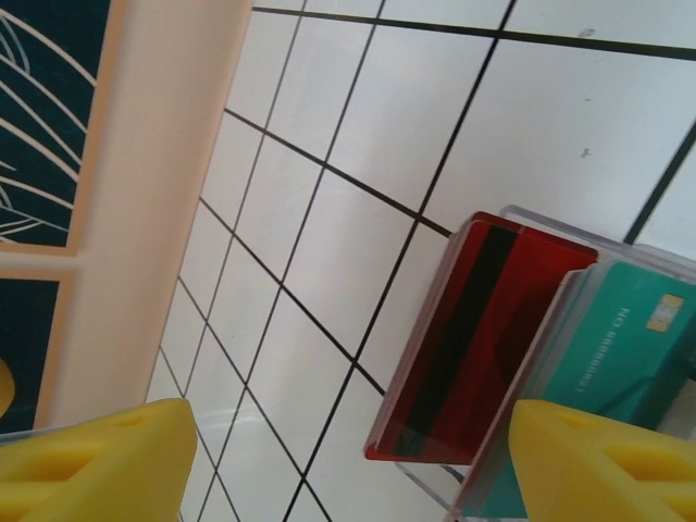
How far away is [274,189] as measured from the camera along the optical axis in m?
0.359

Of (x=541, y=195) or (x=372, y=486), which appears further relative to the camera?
(x=372, y=486)

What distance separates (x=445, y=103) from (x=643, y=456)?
0.201 m

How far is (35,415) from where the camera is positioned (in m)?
0.528

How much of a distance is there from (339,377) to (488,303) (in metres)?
0.165

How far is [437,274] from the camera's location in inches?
5.18

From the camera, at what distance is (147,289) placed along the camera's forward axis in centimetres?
52.8

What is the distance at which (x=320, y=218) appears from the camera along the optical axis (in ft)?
1.013

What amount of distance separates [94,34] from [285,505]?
43.5cm

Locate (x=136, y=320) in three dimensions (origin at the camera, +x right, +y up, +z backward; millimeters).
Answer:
(-265, -72, -541)

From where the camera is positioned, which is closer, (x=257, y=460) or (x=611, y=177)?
(x=611, y=177)

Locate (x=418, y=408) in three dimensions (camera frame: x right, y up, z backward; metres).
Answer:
(0.024, -0.048, -0.141)

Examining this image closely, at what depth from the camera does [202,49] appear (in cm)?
43.8

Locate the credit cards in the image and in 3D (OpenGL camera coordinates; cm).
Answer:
(480,337), at (4.3, -2.4, -13.7)

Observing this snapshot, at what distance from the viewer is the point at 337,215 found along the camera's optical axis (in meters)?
0.294

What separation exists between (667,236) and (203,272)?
0.399m

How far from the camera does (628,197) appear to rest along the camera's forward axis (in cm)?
16.4
